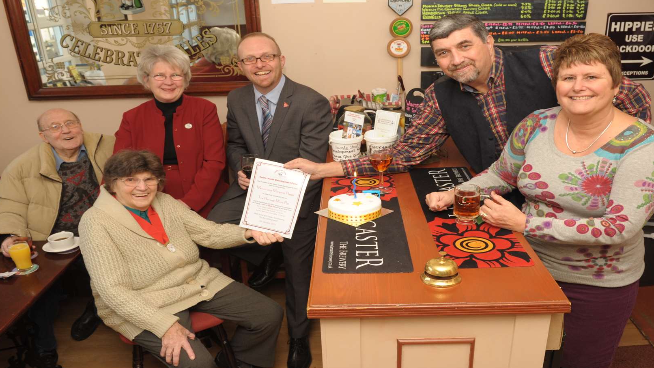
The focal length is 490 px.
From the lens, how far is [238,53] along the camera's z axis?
275 centimetres

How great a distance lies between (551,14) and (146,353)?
3260mm

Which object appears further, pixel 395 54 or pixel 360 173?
pixel 395 54

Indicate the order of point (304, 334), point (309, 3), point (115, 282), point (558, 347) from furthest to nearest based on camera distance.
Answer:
point (309, 3) > point (304, 334) > point (115, 282) > point (558, 347)

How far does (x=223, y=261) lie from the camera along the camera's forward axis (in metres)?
2.96

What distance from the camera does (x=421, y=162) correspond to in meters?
2.49

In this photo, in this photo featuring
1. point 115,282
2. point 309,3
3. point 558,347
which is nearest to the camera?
point 558,347

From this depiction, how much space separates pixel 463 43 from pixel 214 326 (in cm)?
174

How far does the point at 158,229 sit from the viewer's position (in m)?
2.24

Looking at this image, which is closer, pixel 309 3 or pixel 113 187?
pixel 113 187

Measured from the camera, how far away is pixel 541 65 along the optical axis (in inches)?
83.3

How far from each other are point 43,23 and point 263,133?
1.79 metres

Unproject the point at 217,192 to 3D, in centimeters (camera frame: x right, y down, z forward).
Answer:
(-69, 5, 306)

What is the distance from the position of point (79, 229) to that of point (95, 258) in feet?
0.53

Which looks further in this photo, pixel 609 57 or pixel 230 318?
pixel 230 318

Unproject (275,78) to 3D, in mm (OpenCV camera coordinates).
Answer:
(-296, -604, 2764)

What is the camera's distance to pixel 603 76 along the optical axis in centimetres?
158

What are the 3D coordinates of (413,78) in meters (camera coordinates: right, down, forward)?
(0.60, -0.73, 3.34)

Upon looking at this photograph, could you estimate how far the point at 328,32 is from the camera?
3249mm

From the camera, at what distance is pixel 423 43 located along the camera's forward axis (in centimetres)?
323

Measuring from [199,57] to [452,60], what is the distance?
1906 mm

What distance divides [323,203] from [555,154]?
0.91 metres

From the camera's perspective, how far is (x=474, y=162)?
235cm
